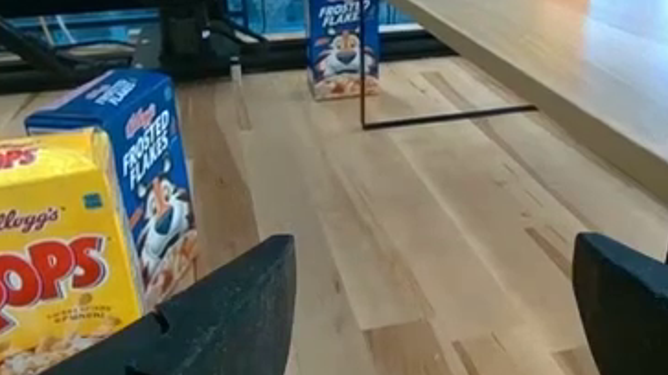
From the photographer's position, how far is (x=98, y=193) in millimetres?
254

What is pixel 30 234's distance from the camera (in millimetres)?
252

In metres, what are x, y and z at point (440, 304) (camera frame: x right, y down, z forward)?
(0.063, 0.068, 0.348)

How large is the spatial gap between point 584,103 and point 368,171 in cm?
28.4

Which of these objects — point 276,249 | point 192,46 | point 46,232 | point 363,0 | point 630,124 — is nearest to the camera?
point 276,249

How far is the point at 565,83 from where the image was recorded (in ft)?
0.794

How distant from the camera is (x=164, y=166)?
1.140ft

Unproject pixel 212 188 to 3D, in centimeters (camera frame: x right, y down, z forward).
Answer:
(-9.5, 0.0, 48.4)

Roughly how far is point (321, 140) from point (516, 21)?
25.4 centimetres

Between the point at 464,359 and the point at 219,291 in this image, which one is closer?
the point at 219,291

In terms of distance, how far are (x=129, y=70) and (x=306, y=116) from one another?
27.5cm

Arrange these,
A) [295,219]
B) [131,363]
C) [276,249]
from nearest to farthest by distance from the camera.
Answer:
[131,363] → [276,249] → [295,219]

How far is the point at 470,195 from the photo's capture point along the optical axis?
17.94 inches

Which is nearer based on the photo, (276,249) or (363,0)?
(276,249)

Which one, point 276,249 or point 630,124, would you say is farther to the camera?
point 630,124

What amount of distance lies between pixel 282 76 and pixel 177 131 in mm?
376

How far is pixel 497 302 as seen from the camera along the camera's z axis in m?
0.347

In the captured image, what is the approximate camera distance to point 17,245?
9.96 inches

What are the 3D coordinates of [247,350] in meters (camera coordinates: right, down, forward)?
(-0.011, 0.022, 0.082)

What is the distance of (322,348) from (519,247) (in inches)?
6.10

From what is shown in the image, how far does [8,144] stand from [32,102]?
0.461m

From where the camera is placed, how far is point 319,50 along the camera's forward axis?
0.630m

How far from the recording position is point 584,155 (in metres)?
0.509
